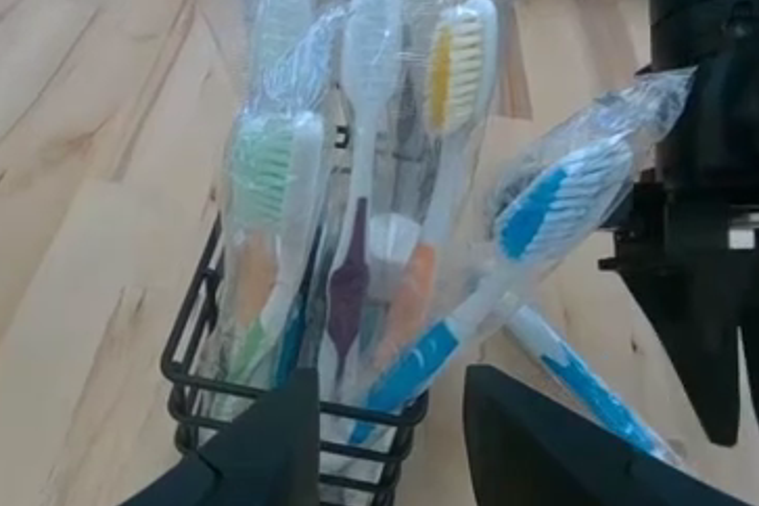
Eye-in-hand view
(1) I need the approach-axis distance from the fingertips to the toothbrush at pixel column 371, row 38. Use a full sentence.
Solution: To be level with the toothbrush at pixel column 371, row 38, the gripper must still advance 6.5 cm.
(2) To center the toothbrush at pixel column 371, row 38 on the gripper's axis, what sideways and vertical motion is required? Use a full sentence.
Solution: The sideways and vertical offset from the gripper's axis to the toothbrush at pixel column 371, row 38 is 0.3 cm left and 5.3 cm up.
